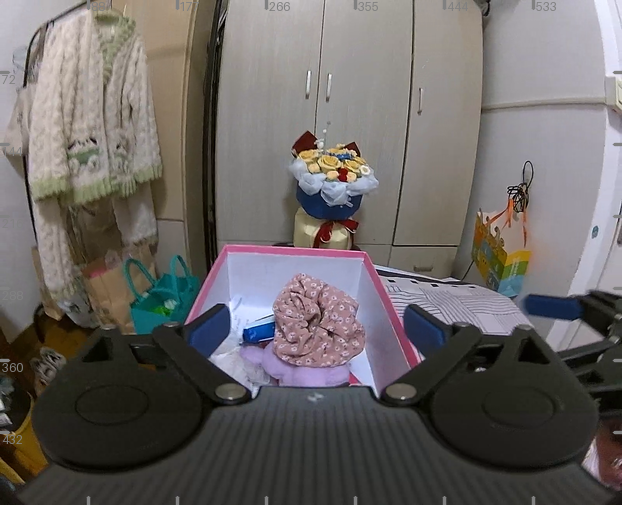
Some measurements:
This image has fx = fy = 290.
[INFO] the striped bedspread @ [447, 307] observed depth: 49 centimeters.
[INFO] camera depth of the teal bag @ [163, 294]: 98 centimeters.
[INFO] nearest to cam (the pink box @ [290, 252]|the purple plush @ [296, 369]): The purple plush.
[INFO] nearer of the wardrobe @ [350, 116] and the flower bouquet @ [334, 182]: The flower bouquet.
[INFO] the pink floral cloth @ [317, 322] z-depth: 29 centimeters.
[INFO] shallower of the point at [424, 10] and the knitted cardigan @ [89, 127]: The knitted cardigan @ [89, 127].
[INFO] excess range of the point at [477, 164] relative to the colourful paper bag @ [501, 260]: 35 centimeters.
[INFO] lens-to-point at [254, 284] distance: 43 centimeters.
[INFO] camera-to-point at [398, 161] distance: 106 centimeters.
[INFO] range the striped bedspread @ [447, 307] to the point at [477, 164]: 91 centimeters.
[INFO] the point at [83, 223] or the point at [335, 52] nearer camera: The point at [335, 52].
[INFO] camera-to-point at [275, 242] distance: 112 centimeters.
